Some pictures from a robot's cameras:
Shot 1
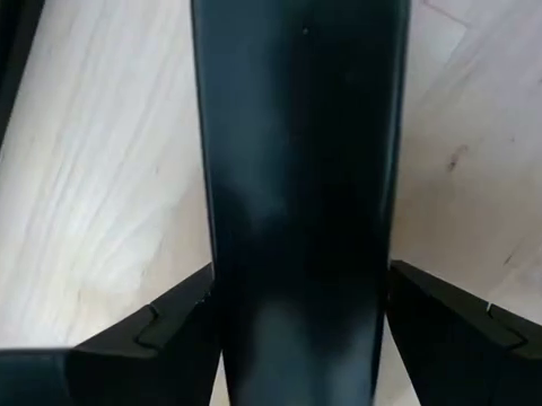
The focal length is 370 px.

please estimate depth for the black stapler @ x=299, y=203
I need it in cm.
I'd estimate 7.0 cm.
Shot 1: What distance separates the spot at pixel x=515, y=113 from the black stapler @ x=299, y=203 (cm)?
They're about 6.2 cm apart.
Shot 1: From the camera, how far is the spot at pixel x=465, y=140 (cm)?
Around 9.4 cm.
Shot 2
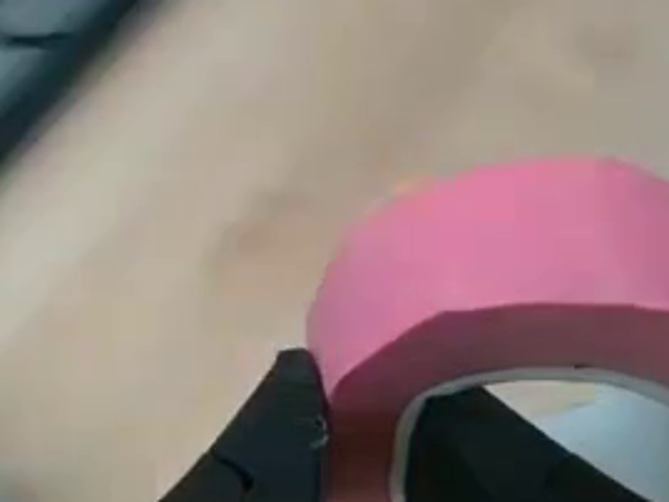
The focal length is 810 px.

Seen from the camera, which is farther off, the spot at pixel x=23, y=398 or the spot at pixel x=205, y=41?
It's the spot at pixel x=205, y=41.
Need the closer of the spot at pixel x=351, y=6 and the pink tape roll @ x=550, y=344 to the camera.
The pink tape roll @ x=550, y=344 sits closer.
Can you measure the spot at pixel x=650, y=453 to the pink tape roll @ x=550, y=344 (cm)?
About 3.7 cm apart.
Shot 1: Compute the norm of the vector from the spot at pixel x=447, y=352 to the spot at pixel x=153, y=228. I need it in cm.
My estimate is 8.8 cm.
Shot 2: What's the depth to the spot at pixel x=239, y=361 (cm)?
Roughly 31.2 cm.
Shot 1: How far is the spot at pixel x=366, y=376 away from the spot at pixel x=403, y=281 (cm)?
Approximately 2.4 cm.
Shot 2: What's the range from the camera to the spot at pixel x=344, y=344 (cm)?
It's about 9.5 cm away.
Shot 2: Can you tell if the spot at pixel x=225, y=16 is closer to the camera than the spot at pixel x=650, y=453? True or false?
false
